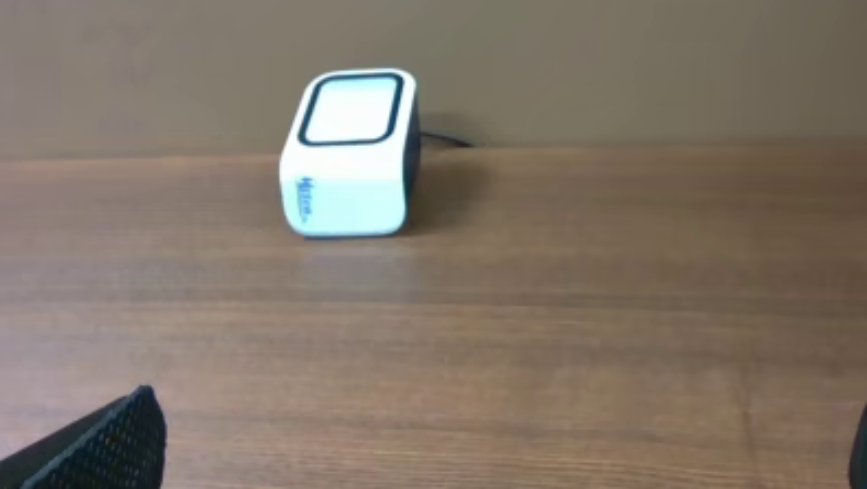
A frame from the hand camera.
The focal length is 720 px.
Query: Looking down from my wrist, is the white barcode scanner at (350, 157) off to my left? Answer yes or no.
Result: yes
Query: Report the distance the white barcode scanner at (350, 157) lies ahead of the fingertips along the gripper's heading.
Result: around 38.3 cm
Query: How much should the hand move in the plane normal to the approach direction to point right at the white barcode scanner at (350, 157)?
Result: left 11.2 cm; down 12.8 cm
